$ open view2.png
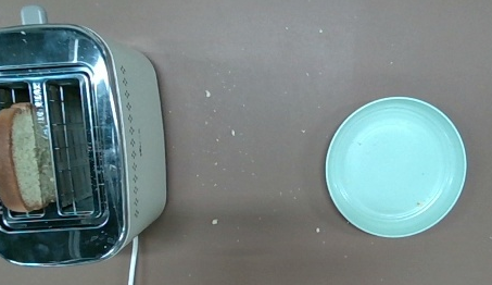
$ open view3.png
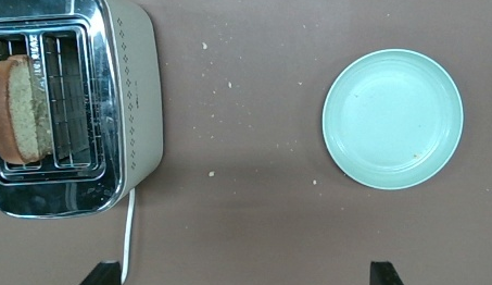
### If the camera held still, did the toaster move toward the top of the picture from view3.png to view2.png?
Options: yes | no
no

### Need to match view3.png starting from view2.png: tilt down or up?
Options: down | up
down

